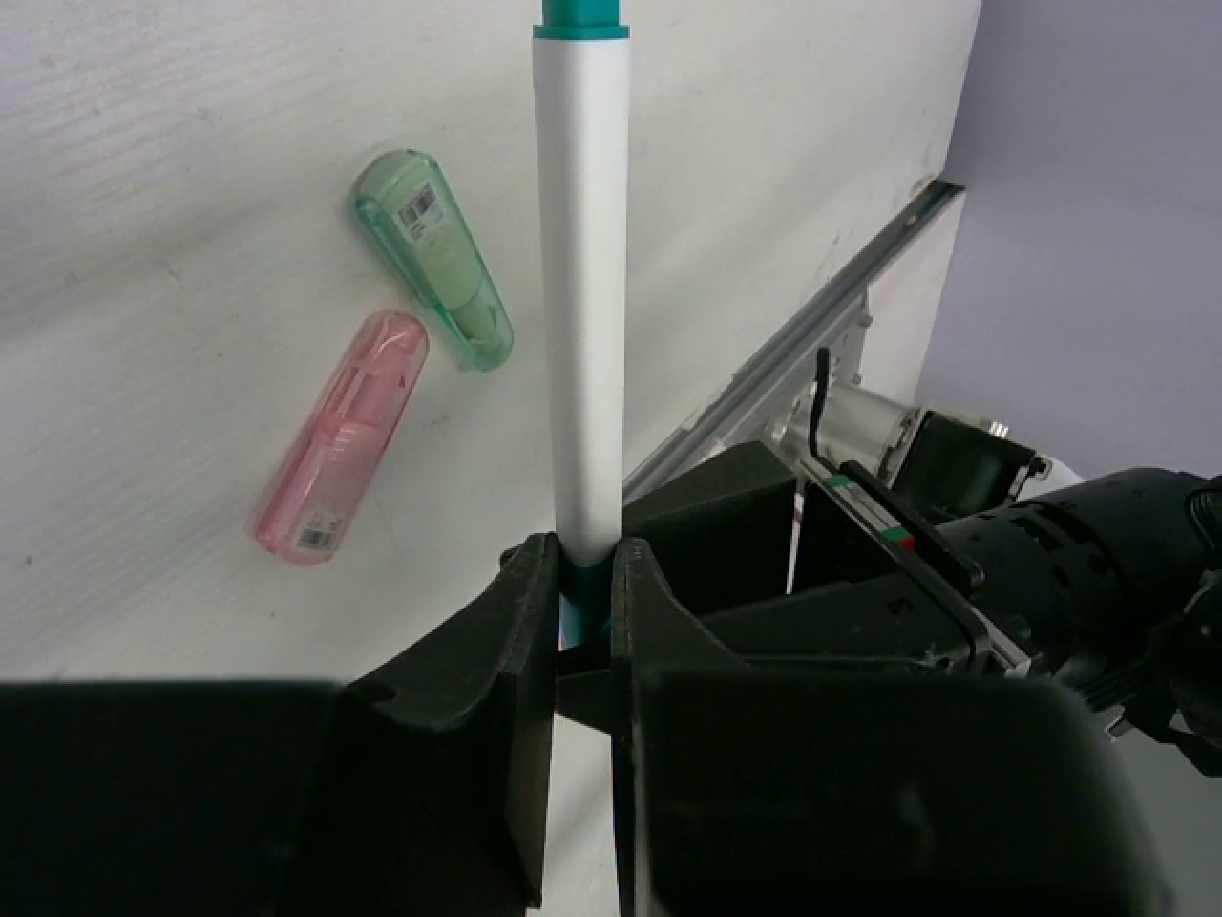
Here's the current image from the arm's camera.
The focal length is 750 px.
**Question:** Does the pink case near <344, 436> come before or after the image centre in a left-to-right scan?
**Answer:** Before.

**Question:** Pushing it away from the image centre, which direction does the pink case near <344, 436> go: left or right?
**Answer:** Left.

